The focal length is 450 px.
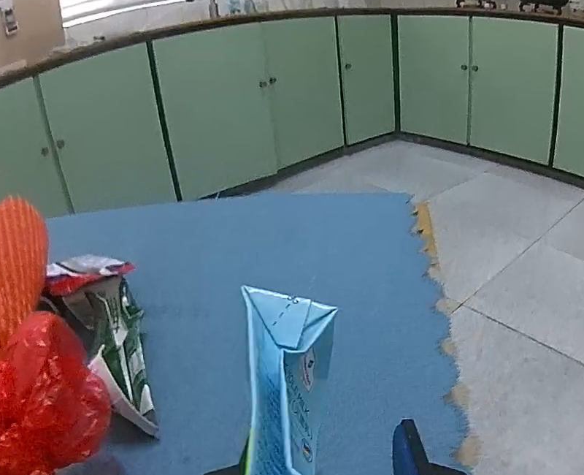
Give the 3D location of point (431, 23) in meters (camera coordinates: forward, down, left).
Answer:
(2.026, -1.118, -0.668)

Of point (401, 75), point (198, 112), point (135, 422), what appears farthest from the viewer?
point (401, 75)

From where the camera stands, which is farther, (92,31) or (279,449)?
(92,31)

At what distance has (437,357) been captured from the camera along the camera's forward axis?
0.23m

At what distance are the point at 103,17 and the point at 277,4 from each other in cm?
98.2

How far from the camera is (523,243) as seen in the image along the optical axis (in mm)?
1336

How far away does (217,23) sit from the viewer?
161.0cm

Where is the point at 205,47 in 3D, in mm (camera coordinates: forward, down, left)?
(1611, -744, 340)

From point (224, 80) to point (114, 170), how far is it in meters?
0.55

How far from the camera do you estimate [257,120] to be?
1.86 m

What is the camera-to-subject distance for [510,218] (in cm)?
150.3

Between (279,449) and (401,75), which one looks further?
(401,75)

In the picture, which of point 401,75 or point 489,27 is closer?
point 489,27

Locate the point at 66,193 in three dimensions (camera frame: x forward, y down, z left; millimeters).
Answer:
(1461, -185, 805)

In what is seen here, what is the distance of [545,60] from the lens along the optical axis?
64.52 inches

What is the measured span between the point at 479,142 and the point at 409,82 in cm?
50.6

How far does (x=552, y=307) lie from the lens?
1028 mm

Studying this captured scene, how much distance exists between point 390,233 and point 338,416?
0.638 feet

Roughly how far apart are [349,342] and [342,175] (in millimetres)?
1856

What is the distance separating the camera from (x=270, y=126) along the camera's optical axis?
1898 mm

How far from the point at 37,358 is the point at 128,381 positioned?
0.08 meters

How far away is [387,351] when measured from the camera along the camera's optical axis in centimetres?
24.7

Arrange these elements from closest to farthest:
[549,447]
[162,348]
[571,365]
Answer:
[162,348]
[549,447]
[571,365]
